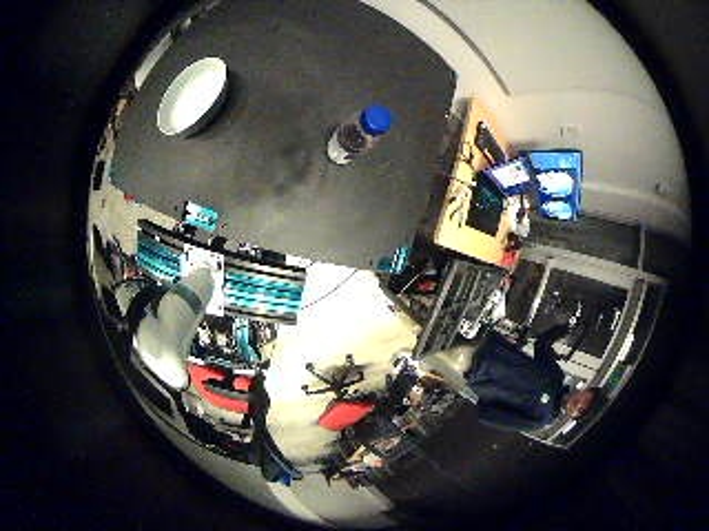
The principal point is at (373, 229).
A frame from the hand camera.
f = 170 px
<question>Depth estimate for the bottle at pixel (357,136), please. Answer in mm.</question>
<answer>228 mm</answer>
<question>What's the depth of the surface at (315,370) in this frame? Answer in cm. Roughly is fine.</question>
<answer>123 cm</answer>
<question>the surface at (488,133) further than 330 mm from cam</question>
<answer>yep</answer>
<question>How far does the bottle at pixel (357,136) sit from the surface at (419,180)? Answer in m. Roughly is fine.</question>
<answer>0.30 m</answer>
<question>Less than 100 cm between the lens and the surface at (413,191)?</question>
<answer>yep</answer>
